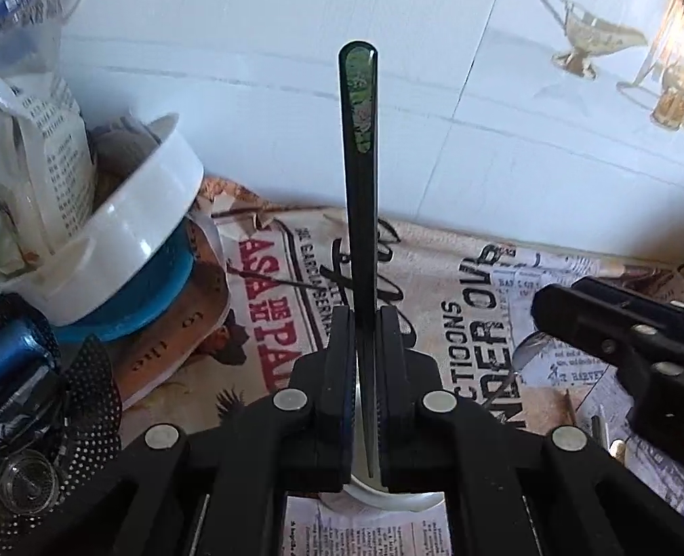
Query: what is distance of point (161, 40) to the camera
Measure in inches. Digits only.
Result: 11.3
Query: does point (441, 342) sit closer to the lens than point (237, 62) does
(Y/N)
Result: N
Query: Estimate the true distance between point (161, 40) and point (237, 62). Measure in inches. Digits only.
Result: 2.9
